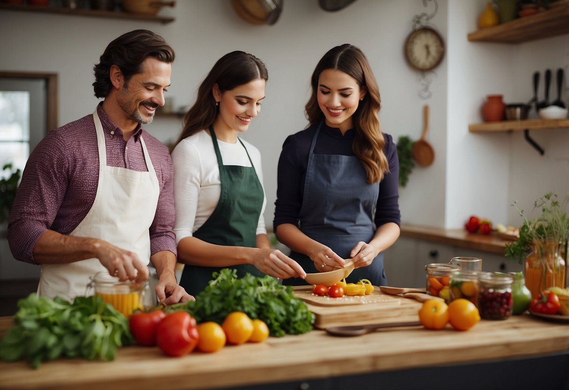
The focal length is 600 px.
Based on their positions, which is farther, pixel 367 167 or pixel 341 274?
pixel 367 167

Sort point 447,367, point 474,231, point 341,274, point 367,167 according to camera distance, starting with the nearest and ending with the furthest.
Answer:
point 447,367 → point 341,274 → point 367,167 → point 474,231

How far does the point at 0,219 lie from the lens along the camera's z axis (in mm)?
4254

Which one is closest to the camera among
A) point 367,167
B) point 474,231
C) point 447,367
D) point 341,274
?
point 447,367

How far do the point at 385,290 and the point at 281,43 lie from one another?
3.10 meters

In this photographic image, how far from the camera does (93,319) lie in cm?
131

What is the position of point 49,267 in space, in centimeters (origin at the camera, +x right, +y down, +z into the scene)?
(-72, 22, 184)

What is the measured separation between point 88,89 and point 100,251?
3.09 metres

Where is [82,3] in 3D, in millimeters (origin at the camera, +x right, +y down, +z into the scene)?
(-1442, -1367, 4273)

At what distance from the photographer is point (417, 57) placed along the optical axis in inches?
177

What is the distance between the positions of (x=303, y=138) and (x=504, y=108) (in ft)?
7.36

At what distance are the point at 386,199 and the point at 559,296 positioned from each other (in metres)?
0.91

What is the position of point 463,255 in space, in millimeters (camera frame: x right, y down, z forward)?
(1110, 375, 3723)

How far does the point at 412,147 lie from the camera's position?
4.52 m

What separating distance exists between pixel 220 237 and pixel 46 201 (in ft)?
2.21

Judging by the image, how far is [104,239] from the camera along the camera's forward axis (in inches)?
73.0

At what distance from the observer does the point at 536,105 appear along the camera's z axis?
12.9ft

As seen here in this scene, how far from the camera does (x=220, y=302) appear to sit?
4.78 ft

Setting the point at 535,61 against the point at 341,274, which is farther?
the point at 535,61

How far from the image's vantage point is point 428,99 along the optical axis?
4445 millimetres

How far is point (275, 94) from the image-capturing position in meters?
4.68

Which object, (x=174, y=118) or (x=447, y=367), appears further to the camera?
(x=174, y=118)

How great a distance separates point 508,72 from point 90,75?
303cm
